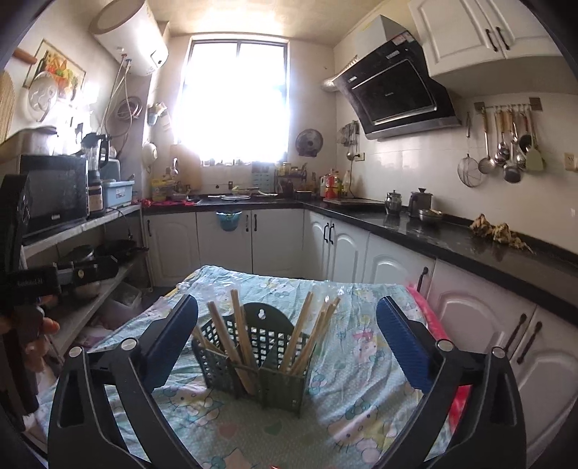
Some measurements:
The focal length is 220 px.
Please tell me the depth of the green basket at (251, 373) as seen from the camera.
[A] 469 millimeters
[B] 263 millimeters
[B] 263 millimeters
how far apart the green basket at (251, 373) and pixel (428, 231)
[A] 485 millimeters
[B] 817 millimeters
[B] 817 millimeters
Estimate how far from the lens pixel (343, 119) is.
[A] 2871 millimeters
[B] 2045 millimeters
[B] 2045 millimeters
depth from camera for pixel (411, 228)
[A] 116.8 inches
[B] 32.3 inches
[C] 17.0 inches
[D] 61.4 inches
[B] 32.3 inches
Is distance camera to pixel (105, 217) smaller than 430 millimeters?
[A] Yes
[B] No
[B] No
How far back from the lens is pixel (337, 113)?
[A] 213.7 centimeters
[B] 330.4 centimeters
[A] 213.7 centimeters
